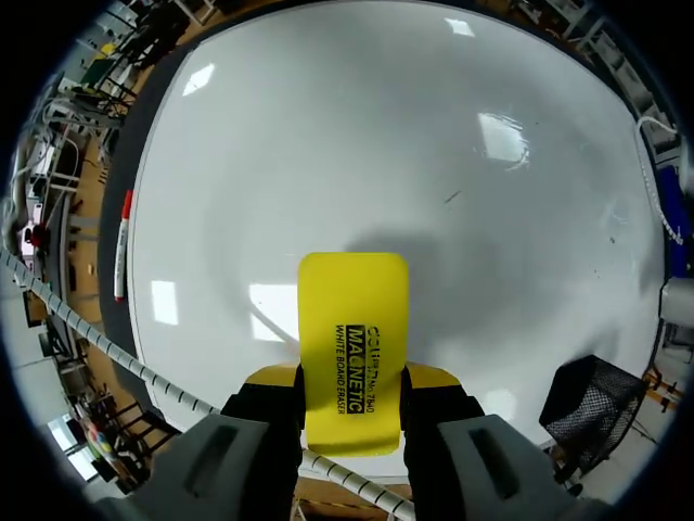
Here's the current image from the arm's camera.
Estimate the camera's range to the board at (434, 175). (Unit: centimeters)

14.4 cm

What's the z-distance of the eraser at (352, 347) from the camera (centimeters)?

8.7 cm

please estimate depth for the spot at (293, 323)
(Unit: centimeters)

15.5 cm

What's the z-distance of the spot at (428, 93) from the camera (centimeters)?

14.2 cm

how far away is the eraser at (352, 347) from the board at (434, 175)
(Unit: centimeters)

12.5 cm

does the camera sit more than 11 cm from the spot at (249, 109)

Yes

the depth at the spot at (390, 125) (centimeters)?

14.6 cm

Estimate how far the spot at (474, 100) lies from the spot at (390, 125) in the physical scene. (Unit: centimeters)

8.5 cm

